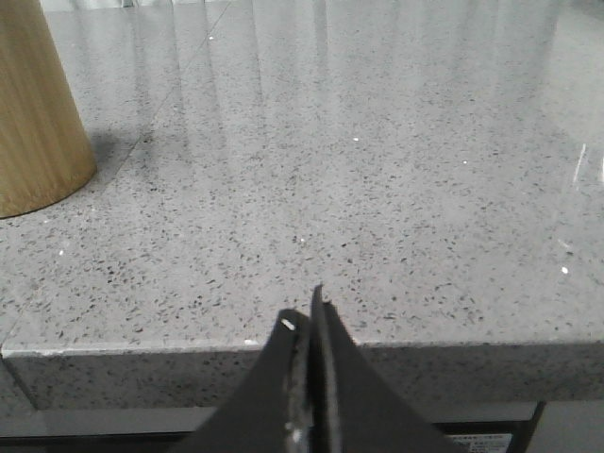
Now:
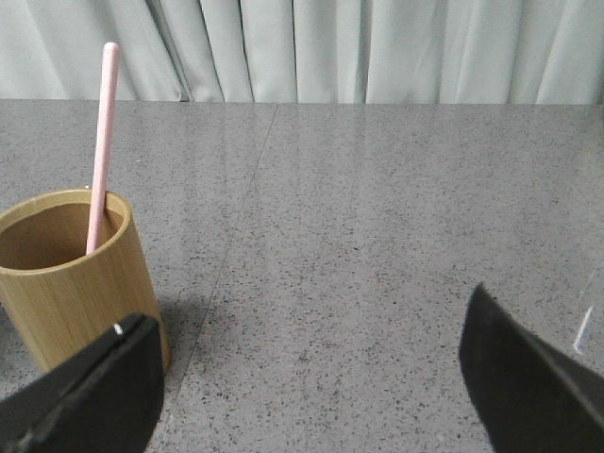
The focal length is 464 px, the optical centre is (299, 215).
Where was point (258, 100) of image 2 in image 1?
[208, 1]
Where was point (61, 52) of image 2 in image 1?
out of view
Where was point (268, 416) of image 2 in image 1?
[212, 199]
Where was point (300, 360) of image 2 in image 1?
[251, 158]
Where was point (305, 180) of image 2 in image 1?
[259, 44]
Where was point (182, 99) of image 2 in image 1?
[126, 5]
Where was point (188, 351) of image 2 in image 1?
[118, 162]
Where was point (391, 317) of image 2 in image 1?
[356, 121]
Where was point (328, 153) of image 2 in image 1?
[285, 26]
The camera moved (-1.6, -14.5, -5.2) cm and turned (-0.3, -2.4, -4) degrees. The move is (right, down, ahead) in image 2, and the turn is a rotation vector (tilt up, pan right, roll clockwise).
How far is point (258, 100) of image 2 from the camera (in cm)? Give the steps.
Same point in image 1: (208, 1)
Lens distortion: small
With the camera's turn undone = (208, 1) rotated by (0.3, 2.4, 4) degrees = (243, -6)
Shift in y = -6 − 100 = -106 px
Pixels from centre = -6 − 215 = -221 px
Depth = (focal length × move down − pixels from centre × move ahead) ÷ shift = (464 × (-14.5) − (-221) × (-5.2)) ÷ (-106) = (-6728 − 1149.2) ÷ (-106) = -7877.2 ÷ (-106) = 74.3 cm
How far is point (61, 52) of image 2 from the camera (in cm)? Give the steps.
Same point in image 1: out of view, so can't triangulate
Depth by eye ≈ 73.3 cm
